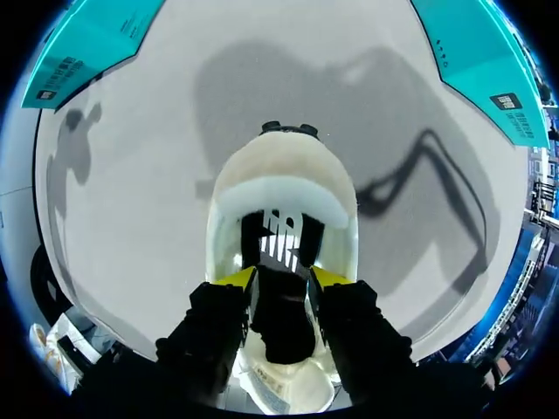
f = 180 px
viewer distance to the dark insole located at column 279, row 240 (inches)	5.0
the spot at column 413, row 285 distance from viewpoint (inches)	7.5
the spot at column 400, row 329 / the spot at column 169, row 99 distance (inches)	17.9
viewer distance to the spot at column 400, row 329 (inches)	8.2
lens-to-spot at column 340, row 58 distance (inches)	5.5
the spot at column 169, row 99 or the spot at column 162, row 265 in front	spot at column 169, row 99
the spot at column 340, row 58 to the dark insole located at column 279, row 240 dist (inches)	7.1
